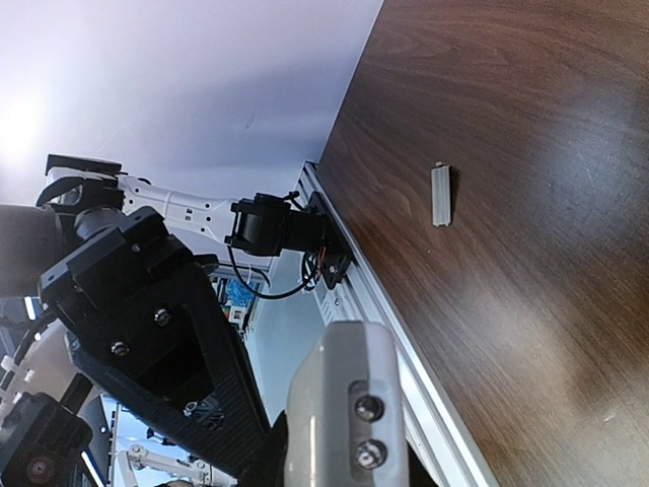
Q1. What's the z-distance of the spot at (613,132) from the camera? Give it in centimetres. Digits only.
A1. 16.5

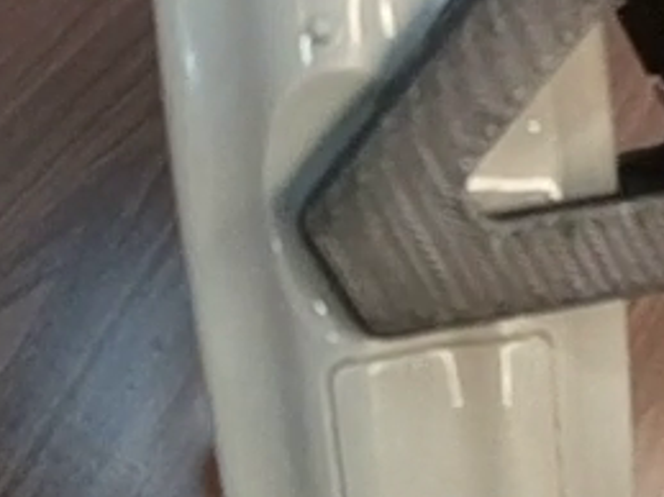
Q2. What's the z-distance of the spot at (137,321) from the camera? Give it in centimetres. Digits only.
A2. 26.6

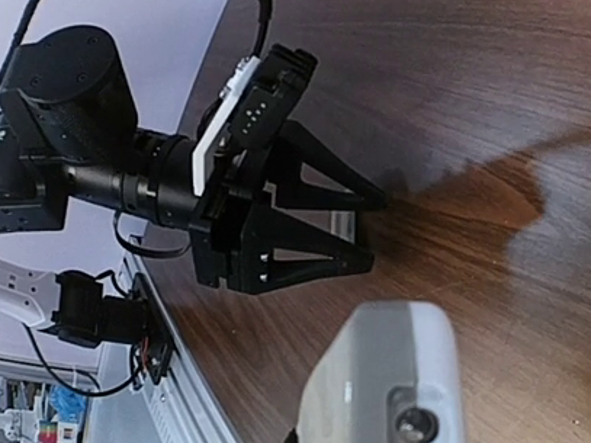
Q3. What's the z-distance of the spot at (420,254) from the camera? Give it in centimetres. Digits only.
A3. 28.3

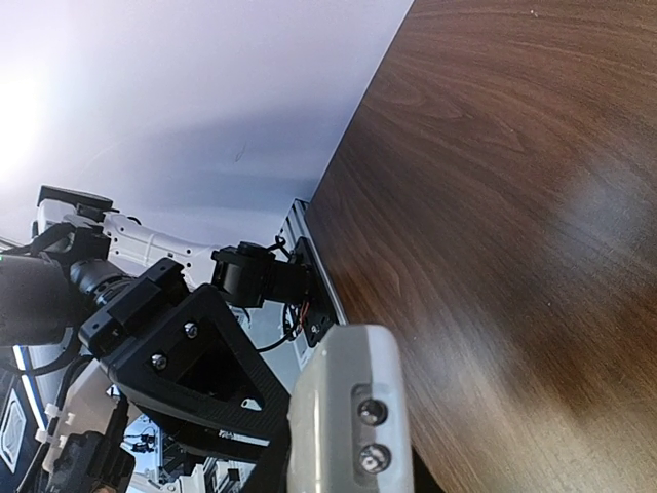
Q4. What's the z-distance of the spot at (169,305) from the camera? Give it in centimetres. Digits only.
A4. 15.4

